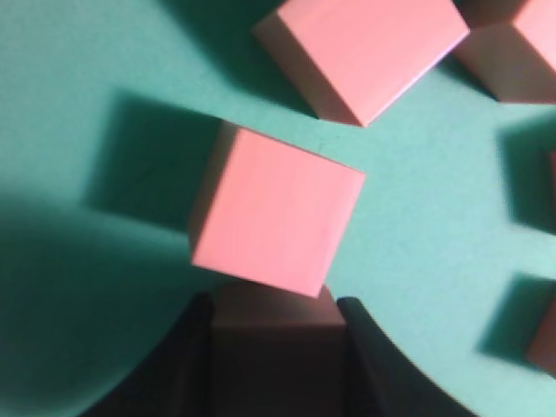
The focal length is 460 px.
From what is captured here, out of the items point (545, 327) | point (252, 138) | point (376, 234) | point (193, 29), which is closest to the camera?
point (252, 138)

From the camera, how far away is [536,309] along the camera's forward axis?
158 mm

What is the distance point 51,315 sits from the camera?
4.70 inches

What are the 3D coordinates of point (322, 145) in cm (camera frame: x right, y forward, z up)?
(1.2, 12.7, 1.8)

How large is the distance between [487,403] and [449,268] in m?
0.06

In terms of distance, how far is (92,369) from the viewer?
12.6cm

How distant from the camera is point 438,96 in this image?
0.13 meters

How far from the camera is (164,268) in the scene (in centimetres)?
12.4

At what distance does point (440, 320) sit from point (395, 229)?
3.6cm

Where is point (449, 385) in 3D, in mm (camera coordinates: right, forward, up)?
(57, 157, -59)

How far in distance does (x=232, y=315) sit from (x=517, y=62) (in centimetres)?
9.2

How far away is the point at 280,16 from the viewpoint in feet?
0.29

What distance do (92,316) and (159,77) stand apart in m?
0.06

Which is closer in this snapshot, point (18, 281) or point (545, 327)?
point (18, 281)

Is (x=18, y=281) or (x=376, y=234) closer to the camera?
(x=18, y=281)

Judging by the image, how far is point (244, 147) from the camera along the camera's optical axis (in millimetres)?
92

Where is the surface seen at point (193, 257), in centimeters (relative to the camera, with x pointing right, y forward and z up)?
(-1.7, 9.4, -1.0)

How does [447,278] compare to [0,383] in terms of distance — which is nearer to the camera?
[0,383]

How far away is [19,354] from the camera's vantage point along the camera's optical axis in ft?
0.39

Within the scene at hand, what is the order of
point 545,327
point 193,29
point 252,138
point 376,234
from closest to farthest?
point 252,138
point 193,29
point 376,234
point 545,327

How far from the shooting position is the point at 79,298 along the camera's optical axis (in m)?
0.12
